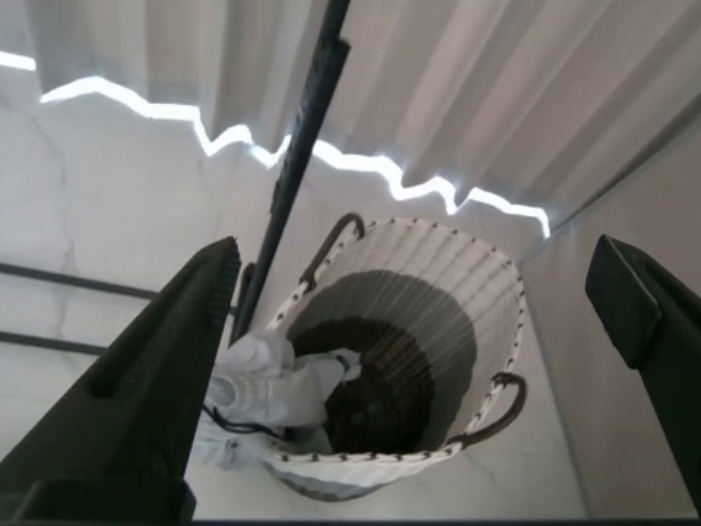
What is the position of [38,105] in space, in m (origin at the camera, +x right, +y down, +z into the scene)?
(-0.781, -0.395, 1.220)

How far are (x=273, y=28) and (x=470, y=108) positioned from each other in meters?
0.547

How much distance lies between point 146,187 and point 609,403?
1.232 meters

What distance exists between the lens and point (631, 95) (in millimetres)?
1216

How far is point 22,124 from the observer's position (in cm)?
117.6

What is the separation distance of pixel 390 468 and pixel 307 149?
16.44 inches

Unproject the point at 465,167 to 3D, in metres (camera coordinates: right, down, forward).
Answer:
(0.353, -0.294, 1.429)

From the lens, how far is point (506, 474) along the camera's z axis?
41.76 inches

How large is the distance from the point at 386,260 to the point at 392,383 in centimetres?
33.5

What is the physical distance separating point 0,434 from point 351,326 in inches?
25.20

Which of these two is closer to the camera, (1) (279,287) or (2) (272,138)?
(1) (279,287)

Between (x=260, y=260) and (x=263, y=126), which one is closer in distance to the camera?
(x=260, y=260)

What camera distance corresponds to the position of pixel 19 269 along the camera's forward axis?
3.228 ft

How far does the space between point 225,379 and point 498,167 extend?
117.3 cm

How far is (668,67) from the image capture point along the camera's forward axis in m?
1.146

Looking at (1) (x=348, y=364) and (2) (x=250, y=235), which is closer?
(1) (x=348, y=364)

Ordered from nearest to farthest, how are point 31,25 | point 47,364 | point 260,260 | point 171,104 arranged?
point 260,260, point 47,364, point 31,25, point 171,104

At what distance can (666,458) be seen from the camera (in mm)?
930

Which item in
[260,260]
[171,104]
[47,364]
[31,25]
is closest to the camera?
[260,260]

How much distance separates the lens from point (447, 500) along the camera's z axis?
3.238 ft

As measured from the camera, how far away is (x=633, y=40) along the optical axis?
43.11 inches

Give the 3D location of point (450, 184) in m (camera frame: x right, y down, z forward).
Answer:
(0.320, -0.249, 1.485)

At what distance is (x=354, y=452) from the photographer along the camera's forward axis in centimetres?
95.6
